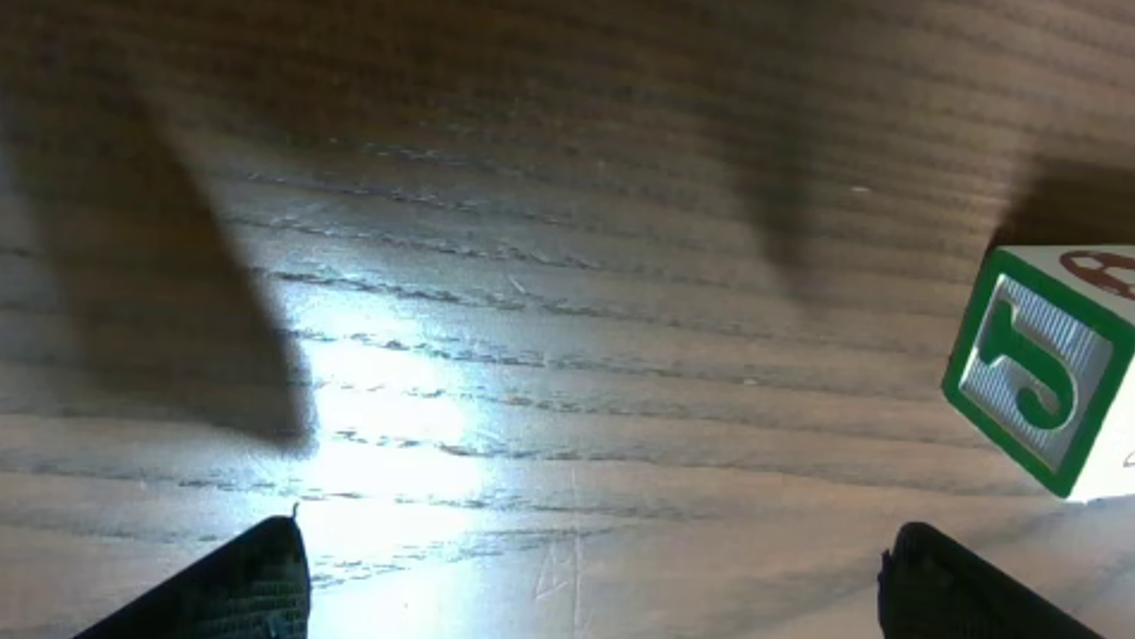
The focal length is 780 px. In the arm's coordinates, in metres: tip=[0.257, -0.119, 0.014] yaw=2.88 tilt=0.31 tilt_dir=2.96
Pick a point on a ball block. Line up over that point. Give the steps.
Ball block: at (1119, 354)
Where the gripper would land: (540, 440)
Gap right in the picture ~ 0.061 m
Gap up in the picture ~ 0.027 m
Picture right, in the arm's axes = (cos(yaw), sin(yaw)) = (cos(2.88), sin(2.88)) = (-0.966, 0.259)
Picture up, in the arm's axes = (-sin(yaw), cos(yaw)) = (-0.259, -0.966)
Move = gap right * picture right + gap up * picture up = 0.061 * (-0.966, 0.259) + 0.027 * (-0.259, -0.966) = (-0.066, -0.010) m
Target = tip + move = (0.257, -0.119) + (-0.066, -0.010) = (0.191, -0.129) m
Distance to move = sqrt((-0.066)**2 + (-0.010)**2) = 0.067 m
Already lined up (within 0.02 m)? 0.067 >= 0.02, so no
